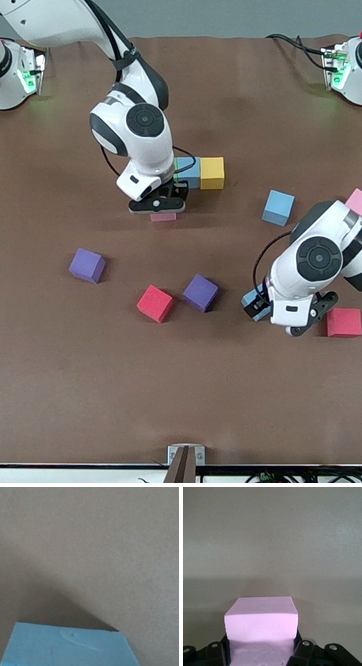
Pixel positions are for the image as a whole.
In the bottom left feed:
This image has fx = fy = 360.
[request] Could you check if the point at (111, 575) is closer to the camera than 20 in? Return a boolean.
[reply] True
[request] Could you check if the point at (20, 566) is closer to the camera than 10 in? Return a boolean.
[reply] True
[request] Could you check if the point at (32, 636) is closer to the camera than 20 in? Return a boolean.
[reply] True
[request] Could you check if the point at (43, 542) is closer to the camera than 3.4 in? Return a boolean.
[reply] False
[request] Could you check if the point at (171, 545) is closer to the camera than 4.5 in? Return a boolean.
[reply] False
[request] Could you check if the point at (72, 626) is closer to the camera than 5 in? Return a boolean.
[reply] False
